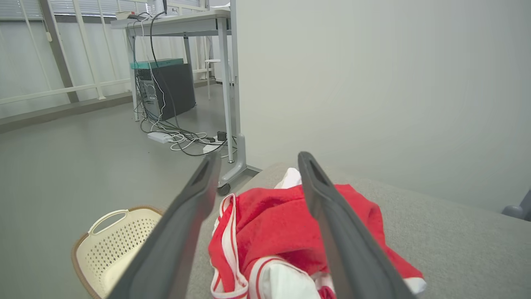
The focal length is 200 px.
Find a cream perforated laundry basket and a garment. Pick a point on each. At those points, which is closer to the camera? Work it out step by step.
Cream perforated laundry basket: pixel (112, 245), depth: about 63.6 cm
Garment: pixel (274, 220), depth: about 22.6 cm
Depths: 22.6 < 63.6
Answer: garment
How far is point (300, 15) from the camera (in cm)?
64.5
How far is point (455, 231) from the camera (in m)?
0.302
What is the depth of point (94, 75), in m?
2.163
